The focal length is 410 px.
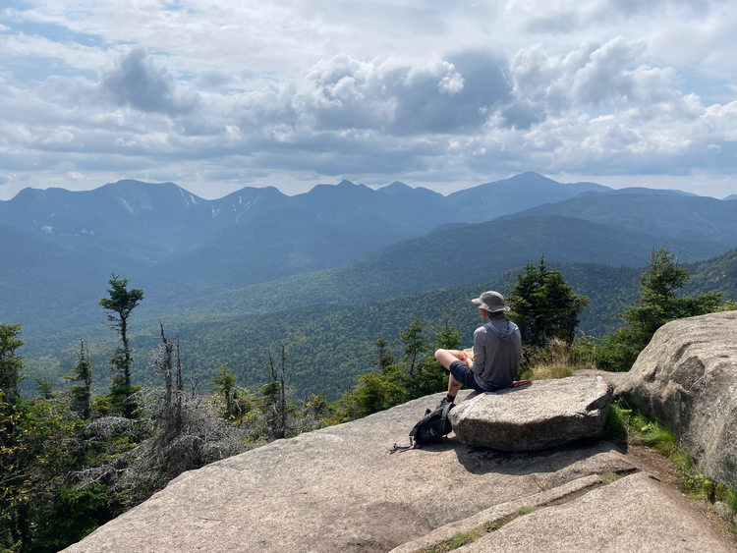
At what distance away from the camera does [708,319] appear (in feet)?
27.4

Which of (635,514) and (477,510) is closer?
(635,514)

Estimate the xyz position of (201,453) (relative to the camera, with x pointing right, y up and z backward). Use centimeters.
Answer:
(-600, -637, -1465)

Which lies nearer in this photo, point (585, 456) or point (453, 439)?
point (585, 456)

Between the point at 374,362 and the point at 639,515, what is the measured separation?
3736cm

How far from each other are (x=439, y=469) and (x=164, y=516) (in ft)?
15.2

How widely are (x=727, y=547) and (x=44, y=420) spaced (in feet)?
82.9

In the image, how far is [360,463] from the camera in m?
8.01

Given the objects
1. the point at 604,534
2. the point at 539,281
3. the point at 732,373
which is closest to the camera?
the point at 604,534

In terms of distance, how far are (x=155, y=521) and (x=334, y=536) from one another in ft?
9.90

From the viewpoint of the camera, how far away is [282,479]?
765cm

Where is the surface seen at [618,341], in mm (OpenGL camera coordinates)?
(11340, -2941, -18438)

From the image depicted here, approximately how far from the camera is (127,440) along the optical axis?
24.7 meters

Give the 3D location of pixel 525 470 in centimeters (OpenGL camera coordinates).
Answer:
(244, -303, -634)

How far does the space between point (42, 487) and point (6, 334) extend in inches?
361

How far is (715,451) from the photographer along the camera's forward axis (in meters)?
5.14

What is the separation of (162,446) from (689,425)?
15721 mm

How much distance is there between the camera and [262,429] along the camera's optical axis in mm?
32750

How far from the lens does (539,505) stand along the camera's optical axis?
5.21 m

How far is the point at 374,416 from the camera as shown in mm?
10914

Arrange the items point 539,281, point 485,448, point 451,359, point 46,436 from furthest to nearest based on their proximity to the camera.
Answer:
point 539,281, point 46,436, point 451,359, point 485,448

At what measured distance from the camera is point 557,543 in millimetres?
4371

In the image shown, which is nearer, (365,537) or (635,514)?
(635,514)
